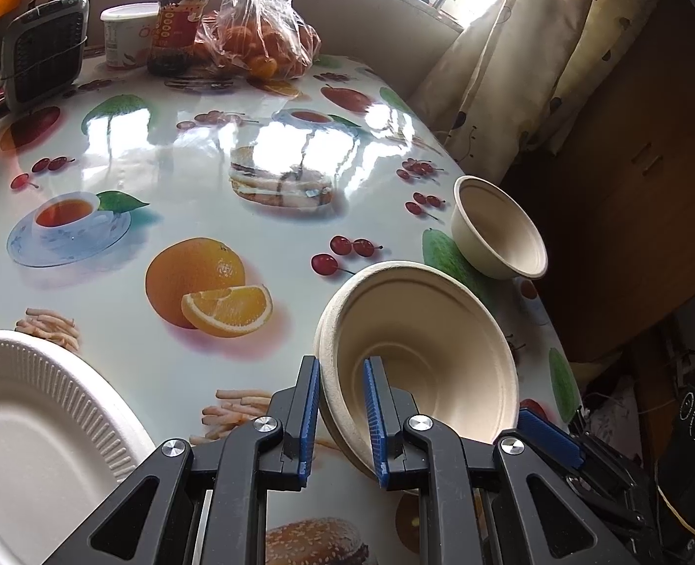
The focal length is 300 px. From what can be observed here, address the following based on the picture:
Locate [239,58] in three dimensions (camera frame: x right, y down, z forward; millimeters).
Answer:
(-142, -302, 304)

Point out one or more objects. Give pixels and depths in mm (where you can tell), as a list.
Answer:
- red jar (178, 26)
- curtain (528, 57)
- table (193, 194): 200 mm
- large beige paper bowl (439, 352): 194 mm
- smaller beige bowl (500, 226): 323 mm
- white ribbed foam plate (21, 450)

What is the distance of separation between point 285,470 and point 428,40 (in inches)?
33.36

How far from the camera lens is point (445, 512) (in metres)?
0.05

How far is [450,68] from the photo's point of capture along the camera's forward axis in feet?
1.89

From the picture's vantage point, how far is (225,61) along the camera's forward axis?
0.976ft

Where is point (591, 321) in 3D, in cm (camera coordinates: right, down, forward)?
(77.2, 11.7, 71.6)

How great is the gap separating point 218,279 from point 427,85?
748mm

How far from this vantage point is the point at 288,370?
6.61 inches

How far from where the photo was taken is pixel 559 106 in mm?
631

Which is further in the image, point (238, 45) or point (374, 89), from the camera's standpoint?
point (374, 89)

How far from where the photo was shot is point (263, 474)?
2.58 inches

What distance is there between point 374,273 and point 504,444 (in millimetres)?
112

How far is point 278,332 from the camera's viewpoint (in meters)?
0.18

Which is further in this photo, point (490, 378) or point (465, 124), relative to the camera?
point (465, 124)

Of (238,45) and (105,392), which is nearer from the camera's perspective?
(105,392)

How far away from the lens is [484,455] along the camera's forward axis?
0.232ft

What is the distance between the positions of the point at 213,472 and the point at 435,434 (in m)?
0.06
